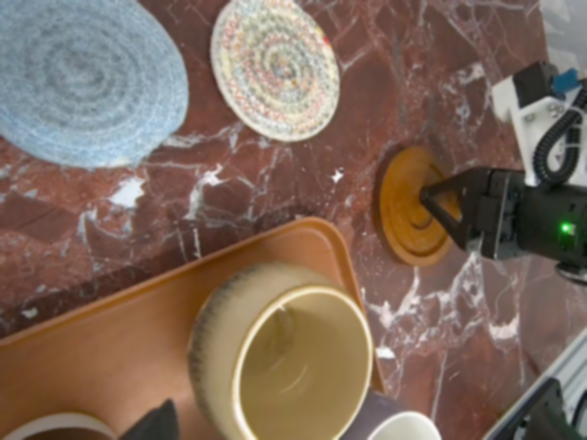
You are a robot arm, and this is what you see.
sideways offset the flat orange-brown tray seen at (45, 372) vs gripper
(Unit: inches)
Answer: 6.5 inches left
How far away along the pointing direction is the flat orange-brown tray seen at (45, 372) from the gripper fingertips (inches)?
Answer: About 3.5 inches
